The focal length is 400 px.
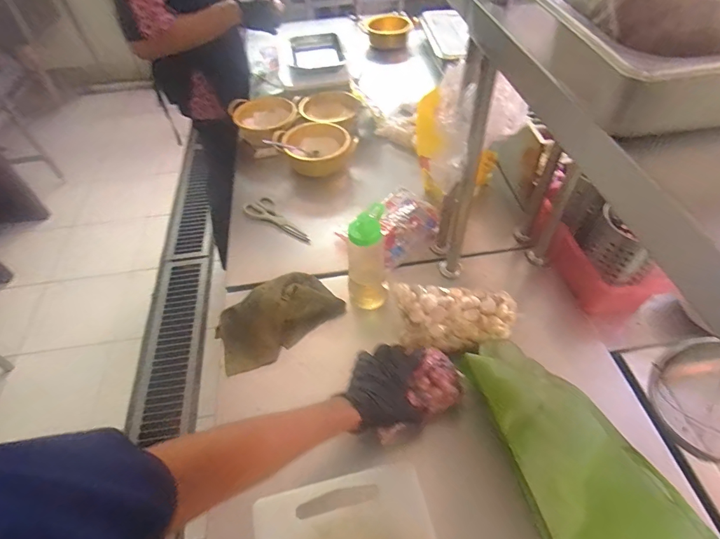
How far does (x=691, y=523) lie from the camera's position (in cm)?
54.3

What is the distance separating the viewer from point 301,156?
1061 millimetres

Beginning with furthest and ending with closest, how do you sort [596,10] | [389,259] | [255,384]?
1. [389,259]
2. [255,384]
3. [596,10]

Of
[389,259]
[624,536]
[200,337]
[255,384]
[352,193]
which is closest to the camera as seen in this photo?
[624,536]

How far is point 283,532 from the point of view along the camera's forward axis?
564 mm

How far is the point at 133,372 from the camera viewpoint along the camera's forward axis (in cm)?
167.1

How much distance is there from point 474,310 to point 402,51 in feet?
4.25

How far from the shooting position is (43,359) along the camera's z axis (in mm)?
1657

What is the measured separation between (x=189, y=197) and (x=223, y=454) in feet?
6.96

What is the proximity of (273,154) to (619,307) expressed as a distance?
0.91m

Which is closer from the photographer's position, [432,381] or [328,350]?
[432,381]

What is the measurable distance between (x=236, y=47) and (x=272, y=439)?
1.58 metres

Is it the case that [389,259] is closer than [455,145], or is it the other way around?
[455,145]

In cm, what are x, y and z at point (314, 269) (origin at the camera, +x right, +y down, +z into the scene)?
(-10.3, 0.1, 90.9)

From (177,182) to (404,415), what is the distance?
87.63 inches

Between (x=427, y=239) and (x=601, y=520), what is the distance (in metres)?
0.57

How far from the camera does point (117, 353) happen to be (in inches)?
67.06

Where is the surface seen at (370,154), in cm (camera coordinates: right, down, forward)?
(3.0, -32.4, 113.7)

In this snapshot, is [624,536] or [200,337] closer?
[624,536]

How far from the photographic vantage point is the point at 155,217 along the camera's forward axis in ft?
7.38

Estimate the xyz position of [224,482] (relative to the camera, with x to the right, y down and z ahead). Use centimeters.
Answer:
(-13.3, 20.8, 39.3)

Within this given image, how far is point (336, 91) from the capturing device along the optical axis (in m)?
1.23

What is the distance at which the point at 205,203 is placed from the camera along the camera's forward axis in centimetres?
223.1
